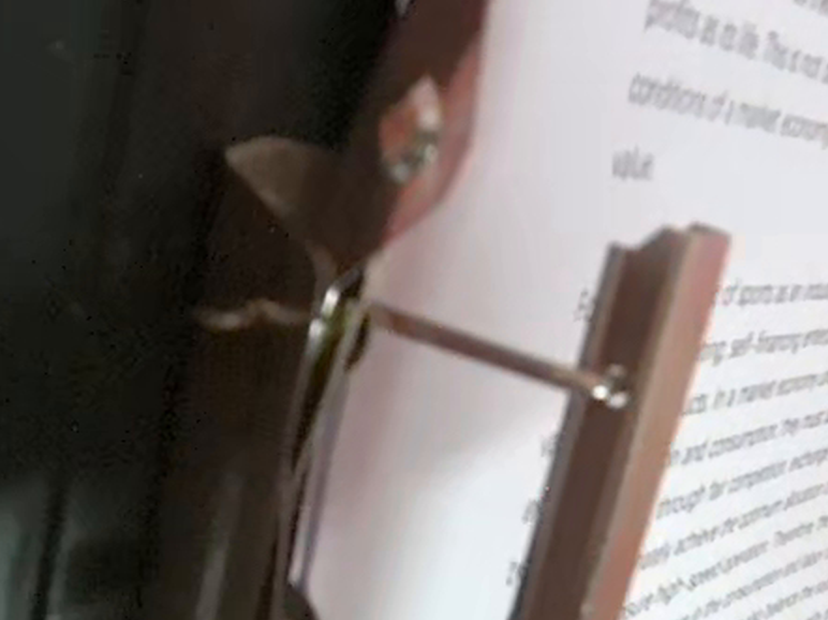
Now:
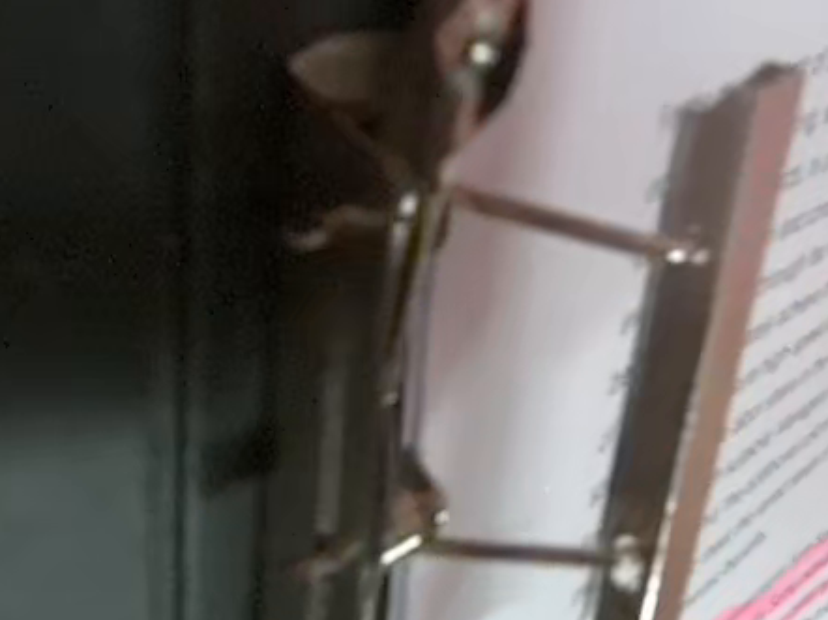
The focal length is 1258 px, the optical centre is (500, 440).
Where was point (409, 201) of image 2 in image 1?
moved
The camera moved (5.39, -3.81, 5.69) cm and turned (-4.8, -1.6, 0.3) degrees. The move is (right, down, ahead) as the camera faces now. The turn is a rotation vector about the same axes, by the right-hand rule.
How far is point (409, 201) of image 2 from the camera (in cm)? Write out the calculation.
Match in image 1: it moved, so can't triangulate
Estimated depth ≈ 8.2 cm
